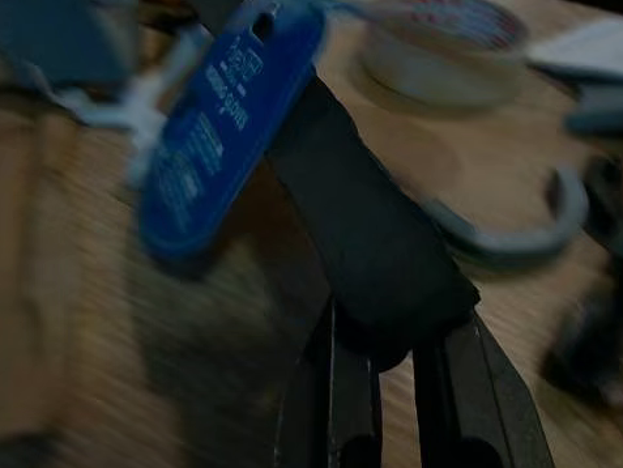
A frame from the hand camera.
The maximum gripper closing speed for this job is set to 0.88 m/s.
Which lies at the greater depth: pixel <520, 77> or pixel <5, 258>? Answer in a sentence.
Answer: That's pixel <520, 77>.
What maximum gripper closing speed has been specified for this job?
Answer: 0.88 m/s
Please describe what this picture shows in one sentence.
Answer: A dark gripper is at a black strap-like item beside a blue tag with pale printing, above a cluttered wood-toned surface with a roll of tape and a grey curved hook-shaped piece.
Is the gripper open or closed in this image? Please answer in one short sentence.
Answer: The gripper's jaws are partly open, with a visible gap between them.
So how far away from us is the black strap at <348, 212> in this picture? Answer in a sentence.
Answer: Its depth is about 0.091 m.
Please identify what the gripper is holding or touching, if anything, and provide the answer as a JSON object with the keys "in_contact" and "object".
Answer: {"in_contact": true, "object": "black strap-like item"}
